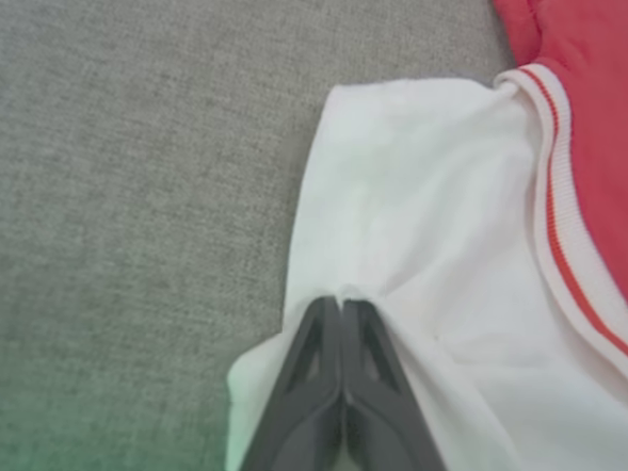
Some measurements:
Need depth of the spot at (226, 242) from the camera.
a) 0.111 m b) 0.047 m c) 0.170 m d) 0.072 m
a
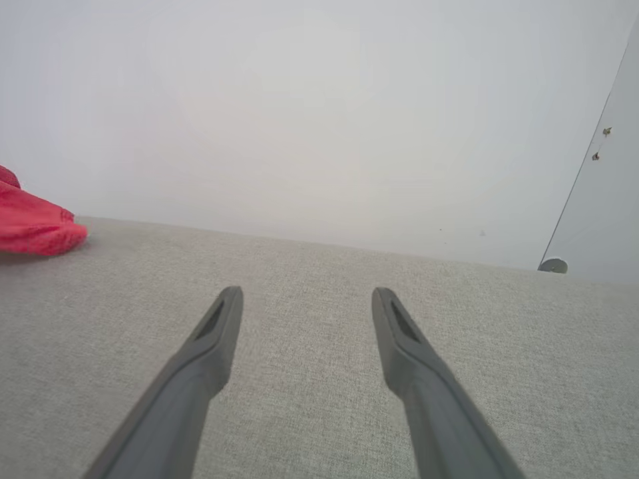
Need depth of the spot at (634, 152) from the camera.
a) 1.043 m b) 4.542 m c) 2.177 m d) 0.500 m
d
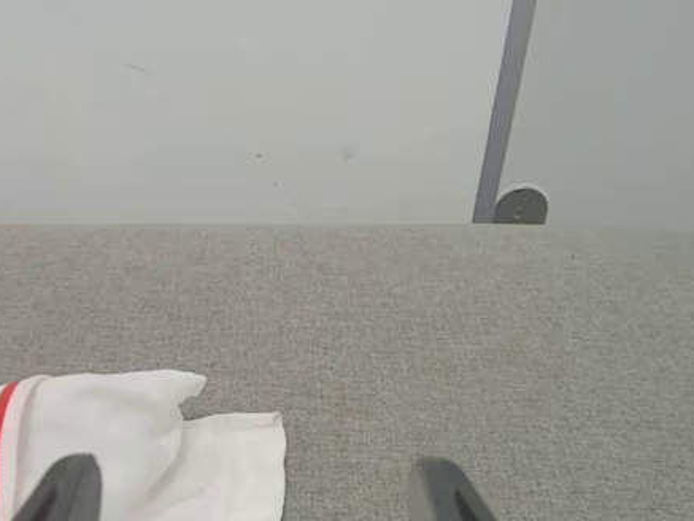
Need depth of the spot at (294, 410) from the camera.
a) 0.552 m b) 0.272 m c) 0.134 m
b
